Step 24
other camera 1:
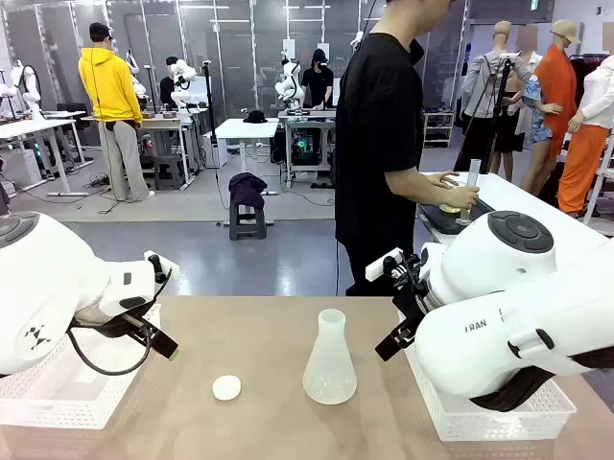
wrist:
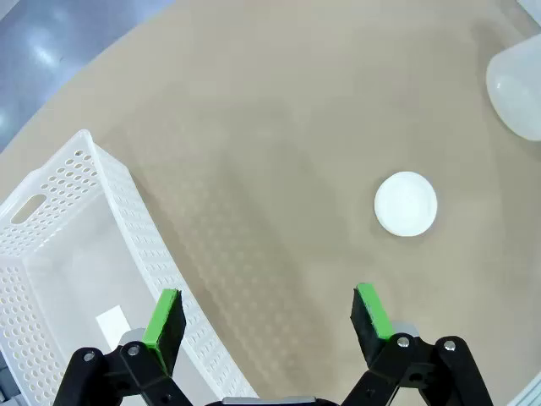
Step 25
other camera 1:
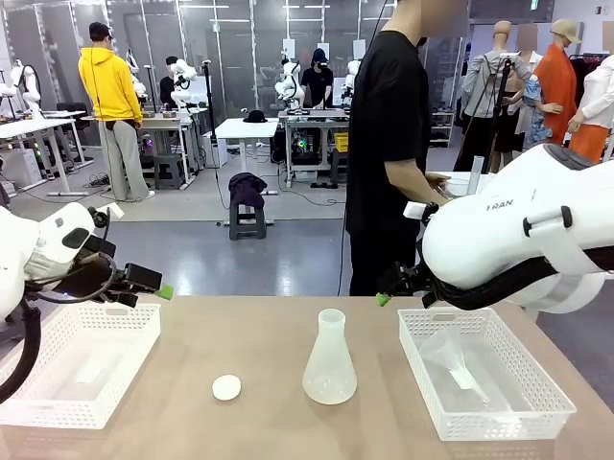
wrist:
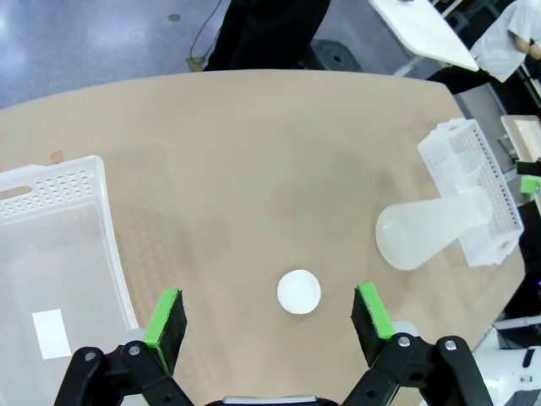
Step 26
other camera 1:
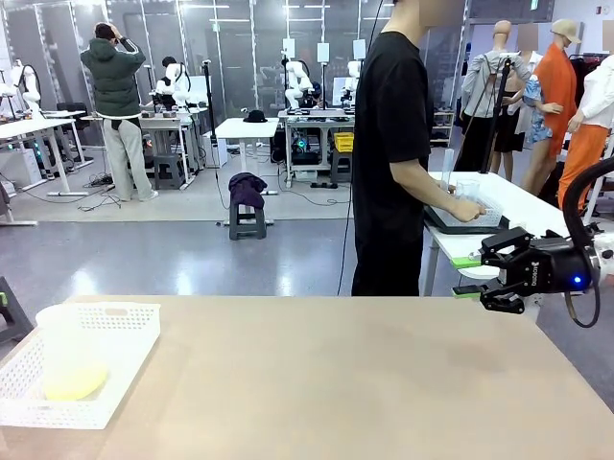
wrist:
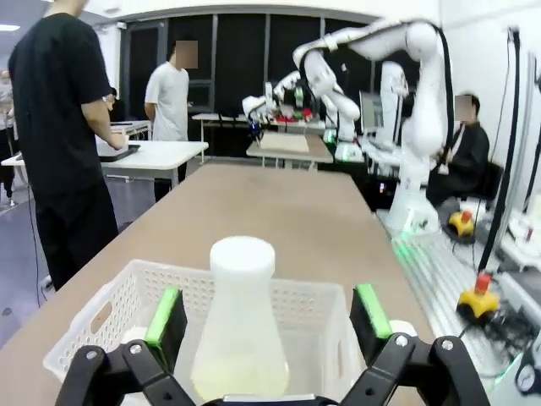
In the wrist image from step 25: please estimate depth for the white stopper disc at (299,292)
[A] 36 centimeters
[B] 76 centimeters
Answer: [A]
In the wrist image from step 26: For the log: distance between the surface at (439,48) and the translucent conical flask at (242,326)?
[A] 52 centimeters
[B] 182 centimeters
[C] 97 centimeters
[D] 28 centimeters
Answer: [C]
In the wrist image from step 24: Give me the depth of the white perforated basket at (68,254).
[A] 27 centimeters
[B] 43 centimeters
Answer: [A]
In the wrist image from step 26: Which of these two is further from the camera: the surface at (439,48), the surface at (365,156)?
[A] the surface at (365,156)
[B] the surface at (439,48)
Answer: [A]
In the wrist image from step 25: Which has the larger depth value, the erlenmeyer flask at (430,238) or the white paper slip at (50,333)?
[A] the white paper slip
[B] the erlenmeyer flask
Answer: [B]
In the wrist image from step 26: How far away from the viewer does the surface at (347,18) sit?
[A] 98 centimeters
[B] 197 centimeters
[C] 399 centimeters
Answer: [C]
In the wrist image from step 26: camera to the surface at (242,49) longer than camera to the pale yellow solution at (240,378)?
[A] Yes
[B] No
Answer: [A]
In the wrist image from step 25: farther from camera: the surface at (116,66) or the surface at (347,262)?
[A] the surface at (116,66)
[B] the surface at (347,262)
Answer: [A]
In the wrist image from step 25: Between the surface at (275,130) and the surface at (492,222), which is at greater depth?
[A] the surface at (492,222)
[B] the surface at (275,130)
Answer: [A]
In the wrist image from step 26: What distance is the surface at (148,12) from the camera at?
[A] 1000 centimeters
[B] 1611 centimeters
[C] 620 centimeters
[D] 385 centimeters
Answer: [D]
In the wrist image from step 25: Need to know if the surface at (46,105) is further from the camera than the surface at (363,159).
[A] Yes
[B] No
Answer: [B]
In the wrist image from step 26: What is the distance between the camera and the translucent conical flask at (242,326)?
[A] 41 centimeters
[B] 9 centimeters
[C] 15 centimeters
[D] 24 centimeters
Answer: [D]
